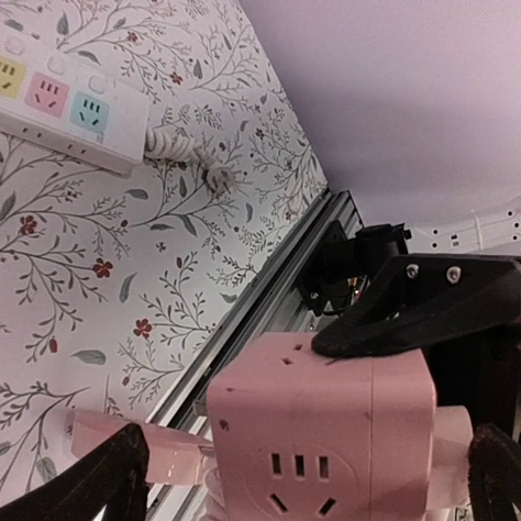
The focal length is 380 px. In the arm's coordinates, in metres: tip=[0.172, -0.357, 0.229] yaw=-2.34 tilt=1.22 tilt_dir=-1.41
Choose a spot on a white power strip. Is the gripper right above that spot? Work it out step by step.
White power strip: pixel (26, 90)
Spot straight below the gripper: (308, 452)
Gap right in the picture: about -0.083 m
Gap up in the picture: about 0.208 m
Picture right, in the arm's axes = (cos(yaw), sin(yaw)) = (cos(-2.34), sin(-2.34)) = (-0.696, -0.718)
Picture up, in the arm's axes = (-sin(yaw), cos(yaw)) = (0.718, -0.696)
Move = gap right * picture right + gap up * picture up = -0.083 * (-0.696, -0.718) + 0.208 * (0.718, -0.696) = (0.207, -0.085) m
New position = tip + move = (0.172, -0.357) + (0.207, -0.085) = (0.379, -0.442) m
Distance to move = sqrt(0.207^2 + (-0.085)^2) = 0.224 m
Lined up (within 0.02 m)? 0.224 >= 0.02, so no
